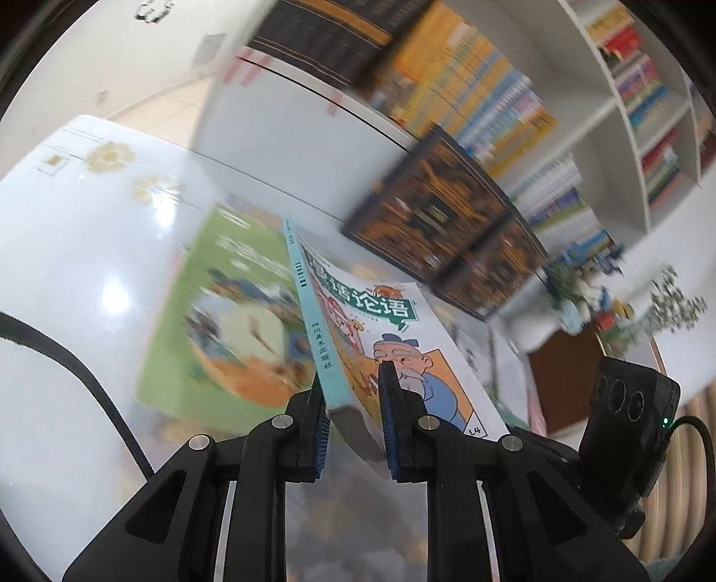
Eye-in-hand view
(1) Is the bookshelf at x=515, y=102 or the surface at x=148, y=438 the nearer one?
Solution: surface at x=148, y=438
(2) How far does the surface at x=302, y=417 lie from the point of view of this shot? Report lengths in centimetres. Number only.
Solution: 8
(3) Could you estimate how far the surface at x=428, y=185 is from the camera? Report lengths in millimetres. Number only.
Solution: 374
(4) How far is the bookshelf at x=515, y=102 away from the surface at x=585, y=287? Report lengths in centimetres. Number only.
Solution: 49
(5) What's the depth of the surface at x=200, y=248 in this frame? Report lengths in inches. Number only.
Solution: 9
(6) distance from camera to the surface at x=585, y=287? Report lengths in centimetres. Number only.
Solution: 52
